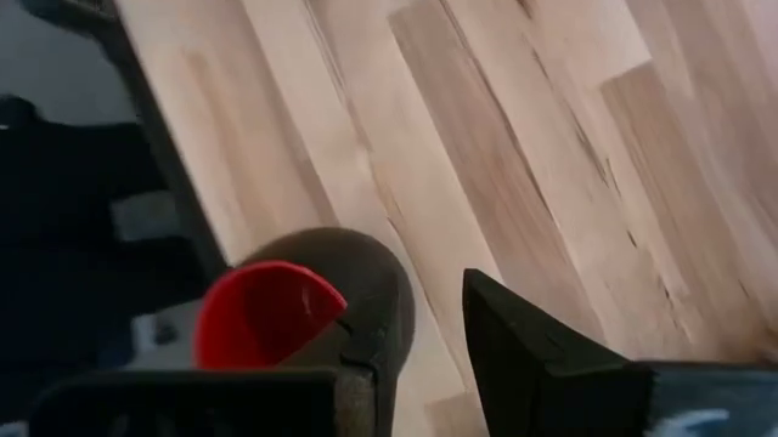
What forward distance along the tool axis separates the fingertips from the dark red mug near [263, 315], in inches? Looks like 4.2 inches.
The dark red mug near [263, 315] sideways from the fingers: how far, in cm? Should be 9.1 centimetres to the left.
